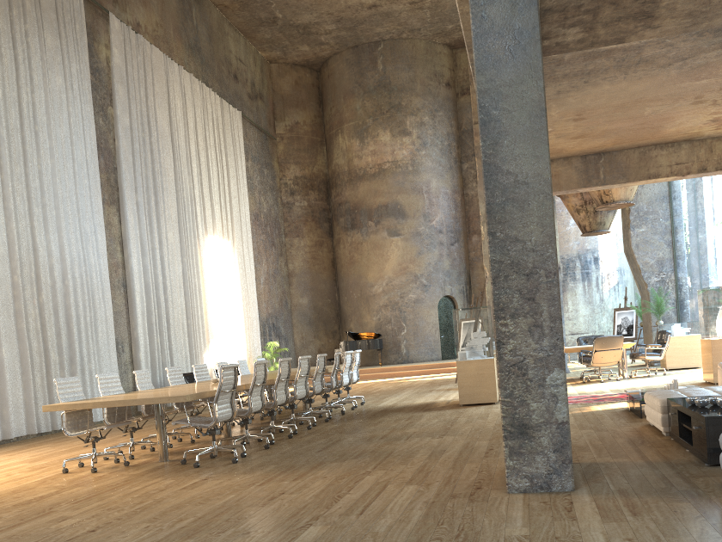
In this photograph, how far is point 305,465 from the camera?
276 inches

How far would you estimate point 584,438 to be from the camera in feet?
24.0

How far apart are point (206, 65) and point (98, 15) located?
5834 millimetres

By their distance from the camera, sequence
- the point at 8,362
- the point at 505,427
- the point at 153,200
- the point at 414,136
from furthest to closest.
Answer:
the point at 414,136, the point at 153,200, the point at 8,362, the point at 505,427

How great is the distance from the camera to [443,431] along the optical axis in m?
8.80

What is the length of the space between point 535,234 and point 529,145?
1.92 ft

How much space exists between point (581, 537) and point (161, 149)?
54.1ft

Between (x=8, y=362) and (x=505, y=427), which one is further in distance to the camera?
(x=8, y=362)

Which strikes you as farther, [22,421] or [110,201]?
[110,201]

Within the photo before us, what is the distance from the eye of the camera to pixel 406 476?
6020 millimetres

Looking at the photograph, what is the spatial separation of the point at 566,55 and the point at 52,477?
6834mm

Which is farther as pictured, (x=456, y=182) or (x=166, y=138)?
(x=456, y=182)

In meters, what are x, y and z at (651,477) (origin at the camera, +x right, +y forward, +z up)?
(2.05, 5.20, -1.44)

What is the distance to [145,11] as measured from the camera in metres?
19.2

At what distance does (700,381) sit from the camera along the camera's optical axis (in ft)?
42.0

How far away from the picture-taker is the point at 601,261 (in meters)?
25.7

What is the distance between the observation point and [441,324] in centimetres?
2698

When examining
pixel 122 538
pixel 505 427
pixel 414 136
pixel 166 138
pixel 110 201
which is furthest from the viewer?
pixel 414 136

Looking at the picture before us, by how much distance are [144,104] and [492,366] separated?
35.4 feet

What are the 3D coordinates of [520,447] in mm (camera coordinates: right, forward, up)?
(1086, 5044, -1197)

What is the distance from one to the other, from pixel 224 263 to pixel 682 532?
18.7 m

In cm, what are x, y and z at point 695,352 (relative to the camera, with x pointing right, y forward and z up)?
(713, 1613, -174)

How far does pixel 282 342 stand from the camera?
26285 mm
